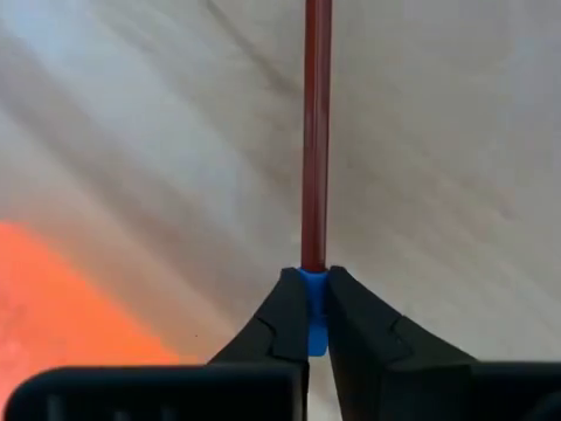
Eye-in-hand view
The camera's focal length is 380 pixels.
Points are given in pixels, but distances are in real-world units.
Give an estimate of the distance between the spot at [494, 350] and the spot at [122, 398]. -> Roughly 13.5 centimetres in a straight line.
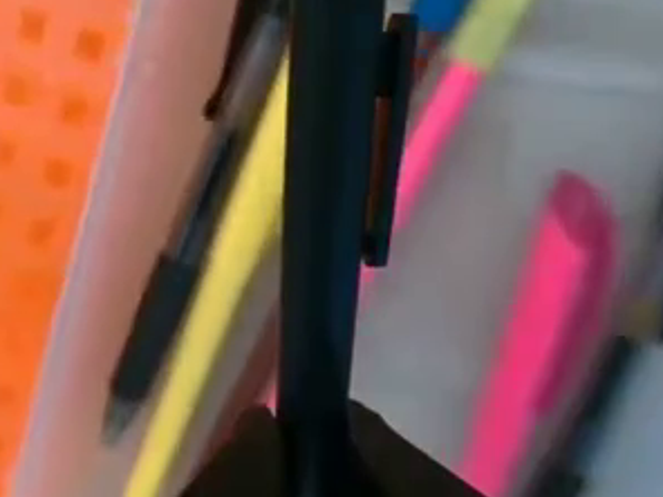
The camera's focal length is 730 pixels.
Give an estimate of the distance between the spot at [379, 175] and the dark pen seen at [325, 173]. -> Roughly 1.0 centimetres in a straight line.
